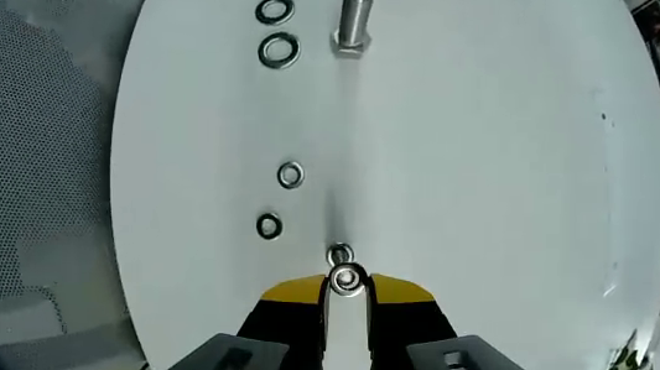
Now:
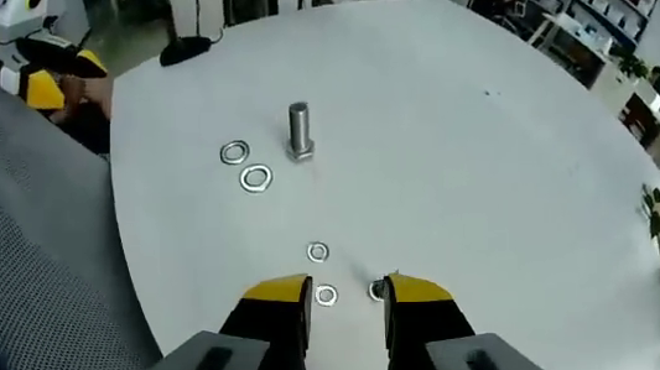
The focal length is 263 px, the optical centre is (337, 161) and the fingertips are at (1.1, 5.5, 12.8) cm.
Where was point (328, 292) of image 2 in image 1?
[273, 224]
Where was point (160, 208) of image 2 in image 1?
[171, 48]
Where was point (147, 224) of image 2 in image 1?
[153, 61]
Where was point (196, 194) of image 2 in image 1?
[210, 45]
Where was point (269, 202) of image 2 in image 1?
[279, 88]
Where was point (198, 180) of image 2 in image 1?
[224, 29]
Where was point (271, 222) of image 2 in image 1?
[266, 113]
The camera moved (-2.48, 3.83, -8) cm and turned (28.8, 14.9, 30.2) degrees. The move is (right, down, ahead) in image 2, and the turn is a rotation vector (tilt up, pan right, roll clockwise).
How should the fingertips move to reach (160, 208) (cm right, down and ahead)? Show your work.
Match in image 1: (171, 48)
Lens distortion: too large to triangulate
Depth by eye ≈ 23.7 cm
Right of the camera ≈ -19.5 cm
Down from the camera ≈ 5.2 cm
From the fingertips = (right, down, depth) − fingertips = (-19.5, 5.2, 23.7) − (1.1, 5.5, 12.8) = (-20.6, -0.3, 10.9) cm
Between the fingers? no
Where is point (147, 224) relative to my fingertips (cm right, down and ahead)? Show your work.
Match in image 1: (153, 61)
Lens distortion: too large to triangulate
Depth by eye ≈ 22.2 cm
Right of the camera ≈ -20.4 cm
Down from the camera ≈ 6.9 cm
From the fingertips = (right, down, depth) − fingertips = (-20.4, 6.9, 22.2) − (1.1, 5.5, 12.8) = (-21.5, 1.4, 9.4) cm
Between the fingers? no
